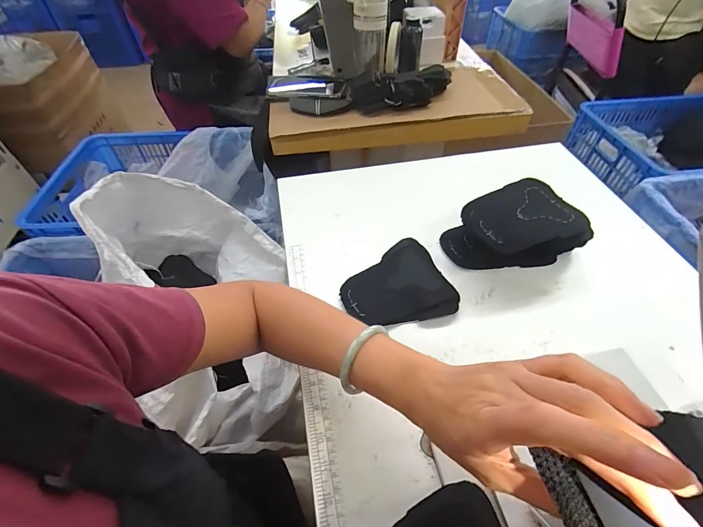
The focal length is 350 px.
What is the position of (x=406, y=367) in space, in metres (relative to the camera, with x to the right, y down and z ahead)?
(0.040, 0.076, 0.255)

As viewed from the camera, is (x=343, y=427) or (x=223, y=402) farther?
(x=223, y=402)

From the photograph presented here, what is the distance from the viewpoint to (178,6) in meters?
0.963

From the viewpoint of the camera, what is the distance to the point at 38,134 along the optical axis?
1358mm

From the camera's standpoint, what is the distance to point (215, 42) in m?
1.033

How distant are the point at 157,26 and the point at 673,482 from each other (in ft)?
4.640

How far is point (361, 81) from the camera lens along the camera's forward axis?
2.260 ft

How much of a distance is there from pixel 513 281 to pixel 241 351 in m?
0.351

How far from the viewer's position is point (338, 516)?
0.304m

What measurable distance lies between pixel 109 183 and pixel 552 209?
72.9 cm

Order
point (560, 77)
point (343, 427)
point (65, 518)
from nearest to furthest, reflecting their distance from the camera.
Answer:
1. point (65, 518)
2. point (343, 427)
3. point (560, 77)

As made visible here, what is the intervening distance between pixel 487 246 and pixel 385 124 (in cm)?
37.4

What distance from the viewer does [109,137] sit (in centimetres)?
102.3

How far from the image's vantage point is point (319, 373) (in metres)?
0.381

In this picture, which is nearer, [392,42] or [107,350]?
[107,350]

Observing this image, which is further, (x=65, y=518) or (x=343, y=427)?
(x=343, y=427)

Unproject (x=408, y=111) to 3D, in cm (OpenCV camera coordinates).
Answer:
(11.6, -30.6, 70.3)

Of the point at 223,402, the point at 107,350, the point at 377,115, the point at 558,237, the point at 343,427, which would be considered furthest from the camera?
the point at 377,115

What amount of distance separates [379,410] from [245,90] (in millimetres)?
1042

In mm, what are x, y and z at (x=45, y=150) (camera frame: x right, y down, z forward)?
(-1218, -450, 1389)

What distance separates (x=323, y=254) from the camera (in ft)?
2.301

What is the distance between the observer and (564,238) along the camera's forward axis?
42.2cm

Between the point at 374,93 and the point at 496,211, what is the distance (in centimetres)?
39.4
